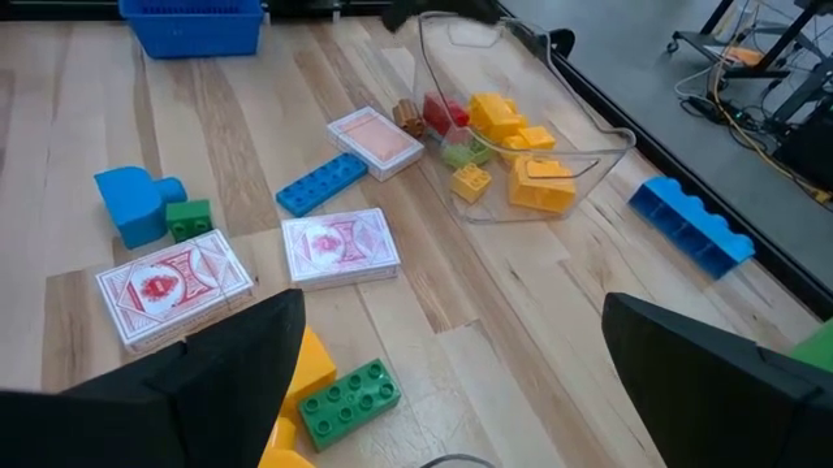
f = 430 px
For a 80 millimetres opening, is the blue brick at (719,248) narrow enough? yep
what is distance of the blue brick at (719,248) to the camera The blue brick at (719,248) appears at a camera distance of 444 millimetres.
